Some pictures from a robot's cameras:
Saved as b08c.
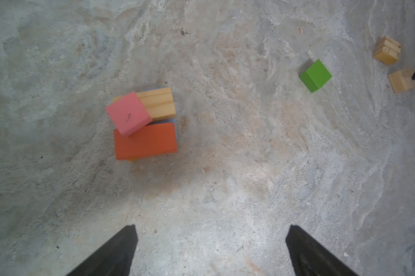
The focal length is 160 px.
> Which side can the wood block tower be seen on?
Left
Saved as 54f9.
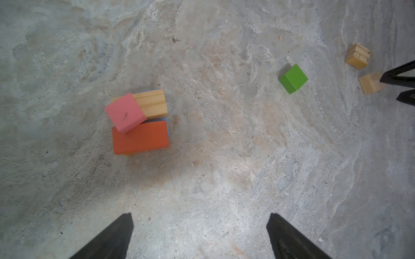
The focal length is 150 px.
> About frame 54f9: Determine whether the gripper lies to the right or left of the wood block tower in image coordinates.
Right
